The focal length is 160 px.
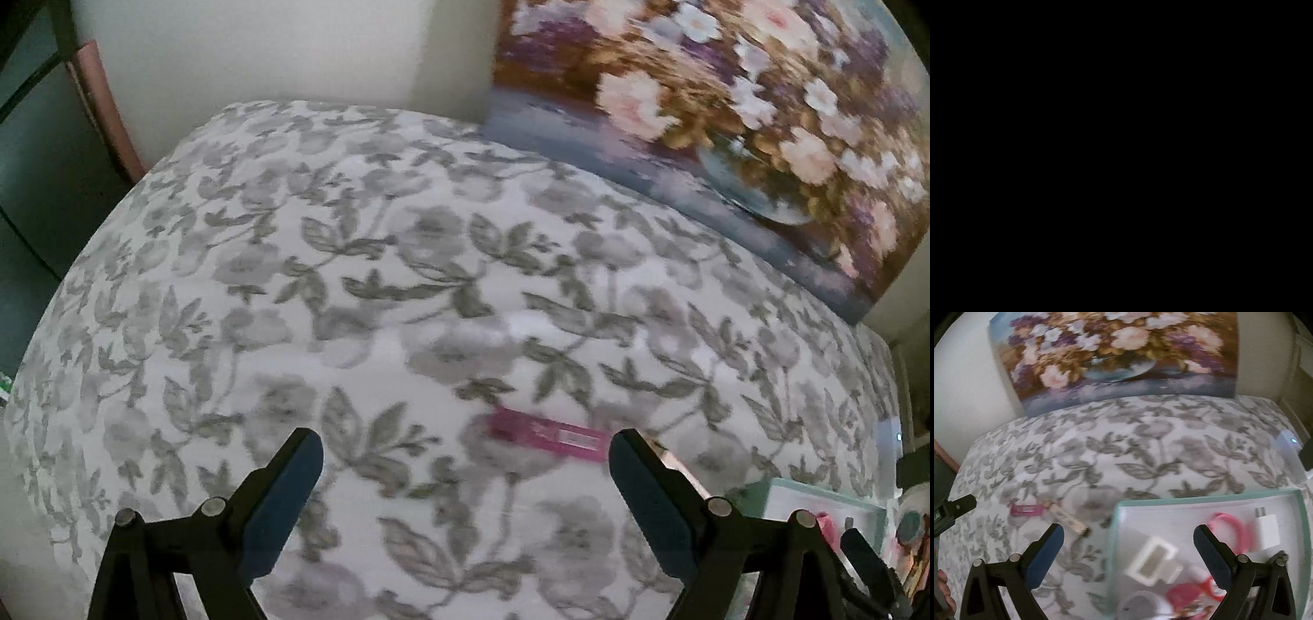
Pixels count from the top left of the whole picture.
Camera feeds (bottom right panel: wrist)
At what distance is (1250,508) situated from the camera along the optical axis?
156 mm

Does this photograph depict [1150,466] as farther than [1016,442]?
No

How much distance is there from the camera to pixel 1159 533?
17.1cm

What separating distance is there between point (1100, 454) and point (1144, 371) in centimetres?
21.2

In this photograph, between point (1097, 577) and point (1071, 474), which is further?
point (1071, 474)

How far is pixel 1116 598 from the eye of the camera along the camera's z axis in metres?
0.14

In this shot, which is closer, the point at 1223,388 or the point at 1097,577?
the point at 1097,577

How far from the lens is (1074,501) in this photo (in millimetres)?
221

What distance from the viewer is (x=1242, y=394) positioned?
1.040ft

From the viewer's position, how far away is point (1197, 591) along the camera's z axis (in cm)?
9.9

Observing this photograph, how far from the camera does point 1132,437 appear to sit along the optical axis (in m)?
0.27

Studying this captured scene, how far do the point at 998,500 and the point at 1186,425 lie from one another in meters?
0.42

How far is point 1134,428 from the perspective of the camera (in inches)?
11.13

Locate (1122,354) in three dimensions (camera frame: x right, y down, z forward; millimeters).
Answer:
(-4, -243, 275)

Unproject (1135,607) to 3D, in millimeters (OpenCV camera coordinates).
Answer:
(13, 161, 123)

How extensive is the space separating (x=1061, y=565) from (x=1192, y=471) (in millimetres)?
230

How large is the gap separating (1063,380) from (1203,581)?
466 millimetres
